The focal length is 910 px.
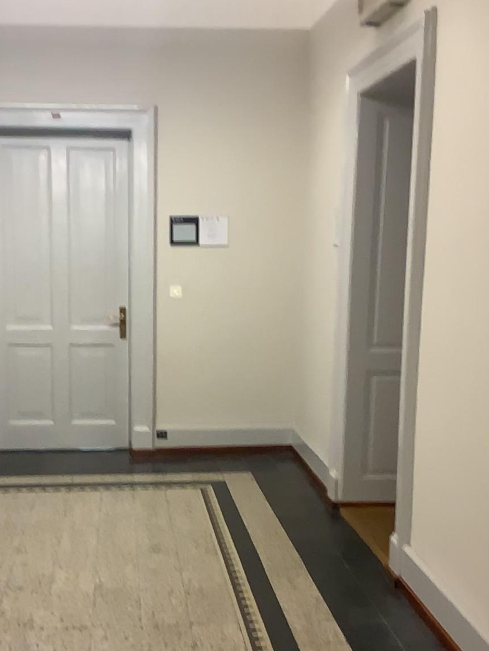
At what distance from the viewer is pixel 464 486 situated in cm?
346

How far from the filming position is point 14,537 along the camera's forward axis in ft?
15.1

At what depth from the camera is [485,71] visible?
11.0 ft

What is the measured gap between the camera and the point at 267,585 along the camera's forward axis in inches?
160

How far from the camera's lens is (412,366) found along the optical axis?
12.8 ft

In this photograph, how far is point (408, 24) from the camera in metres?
4.13

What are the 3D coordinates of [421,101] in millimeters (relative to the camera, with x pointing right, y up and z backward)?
(740, 941, -3937)

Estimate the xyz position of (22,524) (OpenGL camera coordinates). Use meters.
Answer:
(-1.20, -1.08, -4.82)

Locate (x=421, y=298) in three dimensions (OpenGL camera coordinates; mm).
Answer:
(727, 111, -3829)

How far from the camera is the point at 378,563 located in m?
4.43

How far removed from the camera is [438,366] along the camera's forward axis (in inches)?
149

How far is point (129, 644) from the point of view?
342cm
